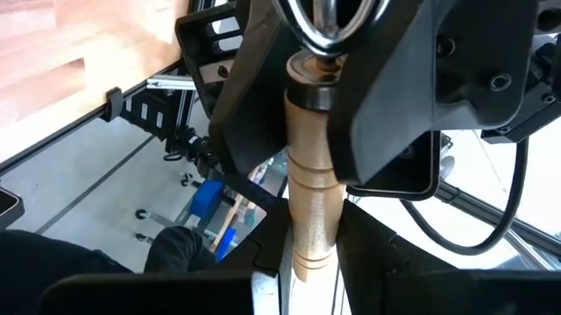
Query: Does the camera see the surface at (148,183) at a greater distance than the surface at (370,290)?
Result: yep
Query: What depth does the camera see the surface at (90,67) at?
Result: 0.372 metres
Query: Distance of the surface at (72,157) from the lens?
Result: 1.824 metres
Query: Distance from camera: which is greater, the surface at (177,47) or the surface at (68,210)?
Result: the surface at (68,210)
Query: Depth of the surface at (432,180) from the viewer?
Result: 0.132 metres
